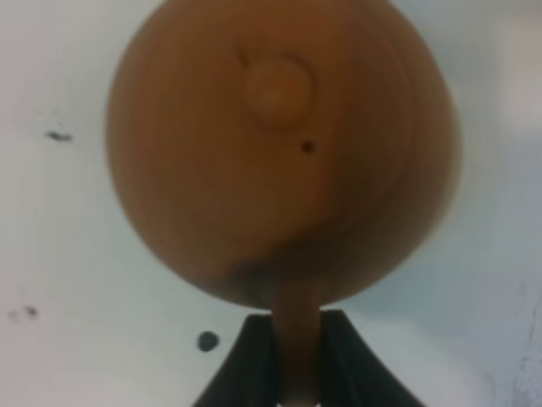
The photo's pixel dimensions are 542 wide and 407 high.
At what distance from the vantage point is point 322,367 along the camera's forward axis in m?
0.105

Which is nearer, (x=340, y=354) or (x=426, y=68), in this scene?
(x=340, y=354)

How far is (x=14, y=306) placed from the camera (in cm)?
19.7

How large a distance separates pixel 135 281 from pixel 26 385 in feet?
0.179

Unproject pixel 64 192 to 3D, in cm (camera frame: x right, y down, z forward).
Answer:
(-8.1, -0.5, 20.2)

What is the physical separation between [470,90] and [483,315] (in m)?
0.090

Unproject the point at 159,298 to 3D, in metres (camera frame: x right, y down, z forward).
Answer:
(-0.044, 0.036, 0.199)

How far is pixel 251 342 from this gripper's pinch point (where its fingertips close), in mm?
21

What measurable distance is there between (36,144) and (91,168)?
0.075 feet

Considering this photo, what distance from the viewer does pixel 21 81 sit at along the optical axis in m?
0.206

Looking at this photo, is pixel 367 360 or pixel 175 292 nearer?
pixel 367 360

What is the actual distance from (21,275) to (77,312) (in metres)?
0.026

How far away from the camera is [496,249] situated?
8.12 inches

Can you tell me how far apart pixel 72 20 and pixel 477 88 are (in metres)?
0.166

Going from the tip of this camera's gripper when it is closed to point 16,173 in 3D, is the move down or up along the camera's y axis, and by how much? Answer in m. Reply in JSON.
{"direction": "up", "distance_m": 0.042}

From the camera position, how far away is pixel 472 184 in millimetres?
208

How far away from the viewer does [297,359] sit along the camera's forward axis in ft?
0.344

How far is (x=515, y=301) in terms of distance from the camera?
8.06 inches

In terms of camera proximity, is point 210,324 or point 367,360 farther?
point 210,324

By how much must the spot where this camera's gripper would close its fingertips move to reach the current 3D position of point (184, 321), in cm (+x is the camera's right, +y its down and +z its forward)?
(-3.7, 1.5, 7.9)

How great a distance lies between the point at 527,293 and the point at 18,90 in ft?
0.708

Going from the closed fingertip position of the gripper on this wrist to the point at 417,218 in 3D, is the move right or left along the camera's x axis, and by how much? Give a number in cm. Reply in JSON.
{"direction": "right", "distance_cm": 5.4}

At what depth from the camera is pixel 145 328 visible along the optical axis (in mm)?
198

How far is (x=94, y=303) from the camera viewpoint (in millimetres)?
198

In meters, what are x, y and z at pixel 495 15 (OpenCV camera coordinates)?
(0.092, -0.078, 0.215)
